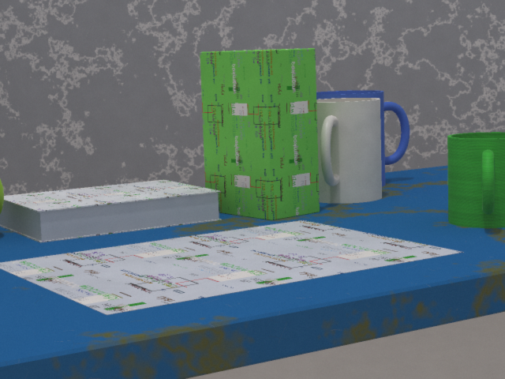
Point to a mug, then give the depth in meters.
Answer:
(349, 150), 1.096 meters

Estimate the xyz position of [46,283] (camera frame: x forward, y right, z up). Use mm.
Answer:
(768, -144, -66)

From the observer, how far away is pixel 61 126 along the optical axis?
15.696ft

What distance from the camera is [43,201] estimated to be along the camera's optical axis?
989 millimetres

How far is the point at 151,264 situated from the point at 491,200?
0.284m

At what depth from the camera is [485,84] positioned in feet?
14.360

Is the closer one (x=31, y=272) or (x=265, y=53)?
(x=31, y=272)

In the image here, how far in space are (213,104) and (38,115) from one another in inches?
151.90

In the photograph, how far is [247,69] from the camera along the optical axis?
1.012 meters

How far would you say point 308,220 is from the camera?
100.4 cm

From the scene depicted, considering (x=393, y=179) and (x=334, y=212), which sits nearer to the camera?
(x=334, y=212)

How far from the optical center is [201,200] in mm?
1013

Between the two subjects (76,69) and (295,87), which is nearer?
(295,87)

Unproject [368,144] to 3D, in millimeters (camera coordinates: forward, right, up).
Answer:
(1102, 116, 45)

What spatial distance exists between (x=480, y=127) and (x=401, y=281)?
3769 millimetres

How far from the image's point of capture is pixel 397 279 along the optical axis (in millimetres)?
745

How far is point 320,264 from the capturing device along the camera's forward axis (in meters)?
0.801

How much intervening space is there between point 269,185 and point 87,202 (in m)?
0.166
